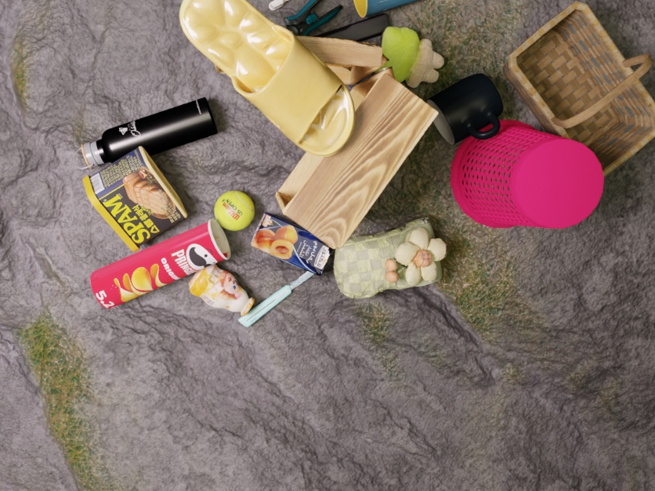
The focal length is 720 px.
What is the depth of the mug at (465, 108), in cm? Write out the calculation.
Edge pixels: (433, 122), (501, 99)
True size ≈ 11.5 cm
Size in pixels = √((501 − 433)² + (122 − 99)²) = 72 px
Depth = focal length × true size ÷ size in pixels = 720 × 11.5 ÷ 72 = 115.0 cm
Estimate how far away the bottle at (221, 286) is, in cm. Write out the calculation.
Edge pixels: (195, 273), (250, 309)
True size ≈ 10.9 cm
Size in pixels = √((250 − 195)² + (309 − 273)²) = 66 px
Depth = focal length × true size ÷ size in pixels = 720 × 10.9 ÷ 66 = 118.9 cm
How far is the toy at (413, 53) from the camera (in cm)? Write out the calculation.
Edge pixels: (384, 56), (443, 57)
True size ≈ 9.6 cm
Size in pixels = √((443 − 384)² + (57 − 56)²) = 59 px
Depth = focal length × true size ÷ size in pixels = 720 × 9.6 ÷ 59 = 117.2 cm
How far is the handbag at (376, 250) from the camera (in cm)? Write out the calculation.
Edge pixels: (337, 284), (445, 253)
True size ≈ 18.4 cm
Size in pixels = √((445 − 337)² + (284 − 253)²) = 112 px
Depth = focal length × true size ÷ size in pixels = 720 × 18.4 ÷ 112 = 118.3 cm
